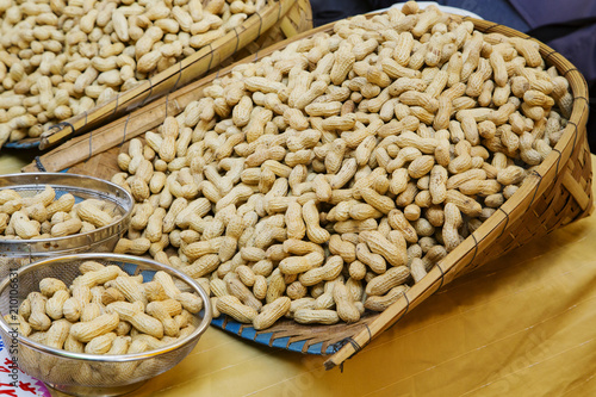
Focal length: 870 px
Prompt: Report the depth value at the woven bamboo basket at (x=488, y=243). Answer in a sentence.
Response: The camera sees the woven bamboo basket at (x=488, y=243) at a depth of 77.2 cm.

